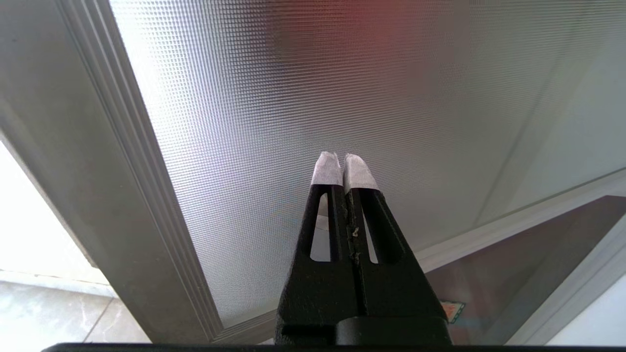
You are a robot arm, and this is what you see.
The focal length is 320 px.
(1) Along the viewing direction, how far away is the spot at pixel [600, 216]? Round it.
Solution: Approx. 43 cm
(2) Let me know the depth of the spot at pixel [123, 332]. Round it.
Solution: Approx. 114 cm
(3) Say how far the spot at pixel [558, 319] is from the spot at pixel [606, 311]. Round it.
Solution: Approx. 8 cm
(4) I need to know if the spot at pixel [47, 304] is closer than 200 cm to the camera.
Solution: Yes
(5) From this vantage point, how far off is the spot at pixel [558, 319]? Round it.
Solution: Approx. 57 cm
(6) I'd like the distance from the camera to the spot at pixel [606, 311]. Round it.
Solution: Approx. 51 cm
